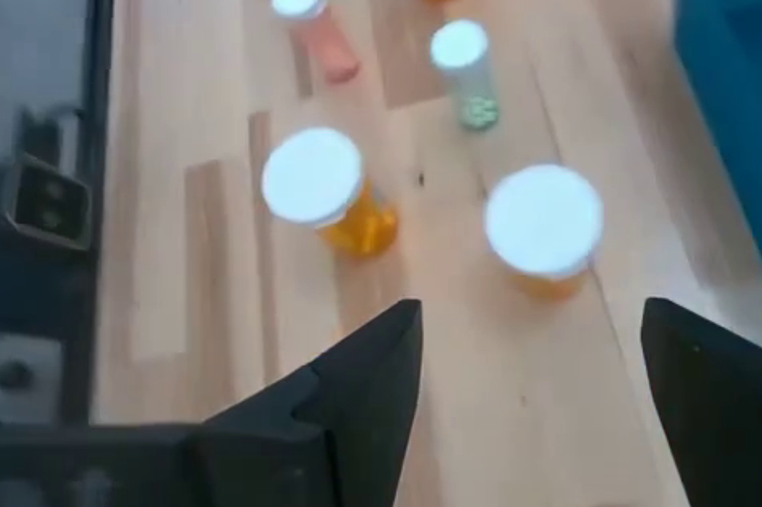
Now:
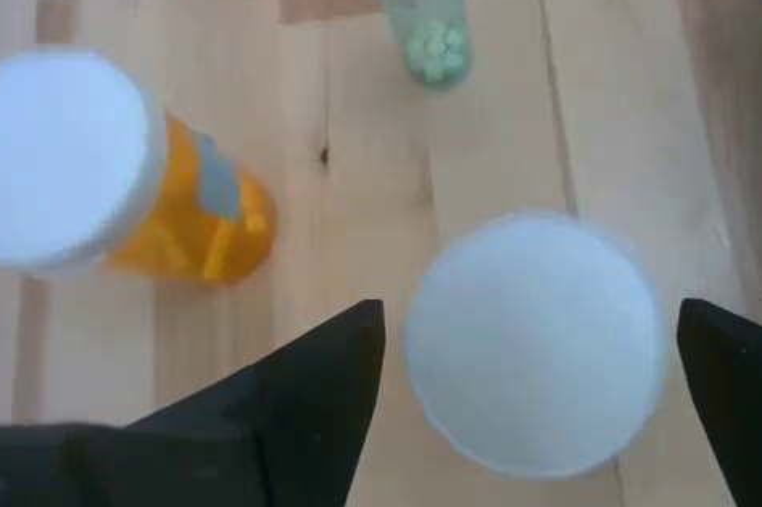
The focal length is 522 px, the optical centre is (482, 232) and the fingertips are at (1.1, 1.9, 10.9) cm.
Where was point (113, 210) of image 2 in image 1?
[347, 199]
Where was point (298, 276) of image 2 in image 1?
[414, 249]
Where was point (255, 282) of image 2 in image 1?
[390, 254]
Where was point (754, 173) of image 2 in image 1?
[676, 162]
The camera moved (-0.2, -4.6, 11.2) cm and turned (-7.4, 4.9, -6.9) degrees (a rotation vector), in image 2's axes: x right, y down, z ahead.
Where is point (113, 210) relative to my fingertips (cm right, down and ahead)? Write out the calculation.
Match in image 1: (347, 199)
Lens distortion: small
Corrected for the turn = (347, 199) rotated by (7.4, -4.9, 6.9) degrees = (305, 109)
Shift in x = 305 − 113 = 192 px
Pixels from centre = 305 − 482 = -177 px
Depth = (focal length × move right − pixels from centre × move ahead) / shift = (522 × (-0.2) − (-177) × 11.2) / 192 = (-104.4 − (-1982.4)) / 192 = 1878 / 192 = 9.8 cm
Right of the camera = (x − centre x) × depth / focal length = (113 − 482) × 9.8 / 522 = -6.9 cm
Down from the camera = (y − centre y) × depth / focal length = (210 − 232) × 9.8 / 522 = -0.4 cm
Offset = (right, down, depth) − fingertips = (-6.9, -0.4, 9.8) − (1.1, 1.9, 10.9) = (-8.0, -2.3, -1.1) cm
Is that point where the fingertips would close? no
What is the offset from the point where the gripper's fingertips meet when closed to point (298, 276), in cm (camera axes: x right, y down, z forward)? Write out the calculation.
Match in image 1: (414, 249)
Lens distortion: small
Corrected for the turn = (414, 249) rotated by (7.4, -4.9, 6.9) degrees = (370, 170)
Shift in y = 170 − 276 = -106 px
Pixels from centre = 170 − 232 = -62 px
Depth = (focal length × move down − pixels from centre × move ahead) / shift = (522 × (-4.6) − (-62) × 11.2) / (-106) = (-2401.2 − (-694.4)) / (-106) = -1706.8 / (-106) = 16.1 cm
Right of the camera = (x − centre x) × depth / focal length = (298 − 482) × 16.1 / 522 = -5.7 cm
Down from the camera = (y − centre y) × depth / focal length = (276 − 232) × 16.1 / 522 = 1.4 cm
Offset = (right, down, depth) − fingertips = (-5.7, 1.4, 16.1) − (1.1, 1.9, 10.9) = (-6.8, -0.5, 5.2) cm
Is that point where the fingertips would close? no
